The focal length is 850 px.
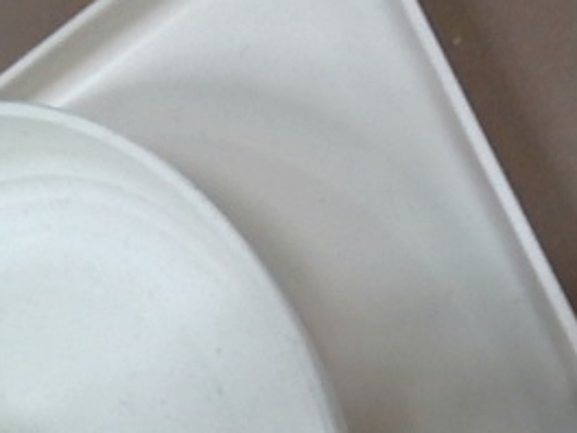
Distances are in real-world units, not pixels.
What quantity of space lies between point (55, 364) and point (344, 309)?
0.067 m

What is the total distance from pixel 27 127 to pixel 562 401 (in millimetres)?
128

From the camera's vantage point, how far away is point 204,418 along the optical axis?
0.186m

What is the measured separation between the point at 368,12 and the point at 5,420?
0.418ft

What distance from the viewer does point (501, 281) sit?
0.182m

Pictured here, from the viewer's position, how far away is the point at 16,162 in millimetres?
195

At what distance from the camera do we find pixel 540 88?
181mm

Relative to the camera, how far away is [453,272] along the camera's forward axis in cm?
18.8

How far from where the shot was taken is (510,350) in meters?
0.181

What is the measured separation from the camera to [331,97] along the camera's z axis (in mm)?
202

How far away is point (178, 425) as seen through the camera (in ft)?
0.618

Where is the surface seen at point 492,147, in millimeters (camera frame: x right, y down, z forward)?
(46, -16, 187)

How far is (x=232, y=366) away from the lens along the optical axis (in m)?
0.183

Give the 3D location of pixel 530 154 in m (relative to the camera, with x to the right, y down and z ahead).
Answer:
(0.053, -0.014, 0.182)

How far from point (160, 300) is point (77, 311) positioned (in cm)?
2.1

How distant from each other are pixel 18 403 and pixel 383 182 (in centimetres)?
9.9

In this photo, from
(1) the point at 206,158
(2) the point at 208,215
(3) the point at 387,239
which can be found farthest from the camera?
(1) the point at 206,158

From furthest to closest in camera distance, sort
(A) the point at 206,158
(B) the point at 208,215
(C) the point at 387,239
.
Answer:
(A) the point at 206,158 → (C) the point at 387,239 → (B) the point at 208,215

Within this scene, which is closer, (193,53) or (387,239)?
(387,239)

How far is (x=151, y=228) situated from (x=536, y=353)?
8.8cm

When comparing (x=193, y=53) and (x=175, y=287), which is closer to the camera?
(x=175, y=287)

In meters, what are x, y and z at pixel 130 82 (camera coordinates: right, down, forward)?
(-0.040, -0.034, 0.230)

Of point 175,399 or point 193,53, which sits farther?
point 193,53
